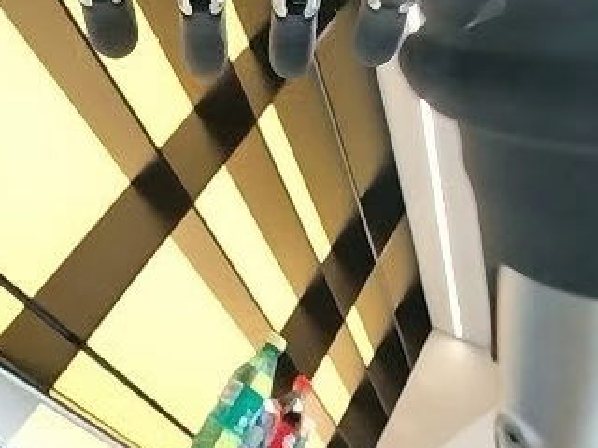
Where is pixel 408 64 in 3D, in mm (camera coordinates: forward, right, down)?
(80, 14, -22)

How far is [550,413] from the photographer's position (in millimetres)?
118

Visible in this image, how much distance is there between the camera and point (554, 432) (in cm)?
12.1

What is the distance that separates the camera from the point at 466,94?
0.07m

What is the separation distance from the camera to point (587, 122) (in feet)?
0.23

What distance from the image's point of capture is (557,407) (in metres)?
0.12

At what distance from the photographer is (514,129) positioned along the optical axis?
7.5 centimetres

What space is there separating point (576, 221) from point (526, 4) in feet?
0.11

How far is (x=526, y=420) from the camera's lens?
0.12 meters

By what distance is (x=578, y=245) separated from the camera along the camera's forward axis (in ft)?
0.28

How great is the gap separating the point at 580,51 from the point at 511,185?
0.077ft

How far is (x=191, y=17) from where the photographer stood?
0.17 meters

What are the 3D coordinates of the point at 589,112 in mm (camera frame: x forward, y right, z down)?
(68, 32, -12)

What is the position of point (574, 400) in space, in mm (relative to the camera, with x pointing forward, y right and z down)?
(112, 48, 31)
